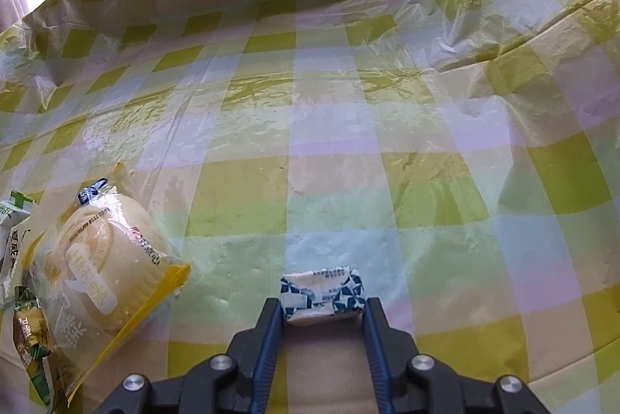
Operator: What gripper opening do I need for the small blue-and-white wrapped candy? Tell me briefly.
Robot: Approximately 0.8 inches.
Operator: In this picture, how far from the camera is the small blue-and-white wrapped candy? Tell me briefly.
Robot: 4.6 inches, roughly.
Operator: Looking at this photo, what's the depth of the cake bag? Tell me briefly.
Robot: Looks like 3.9 inches.
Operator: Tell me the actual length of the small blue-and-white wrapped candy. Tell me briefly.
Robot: Looks like 1.4 inches.
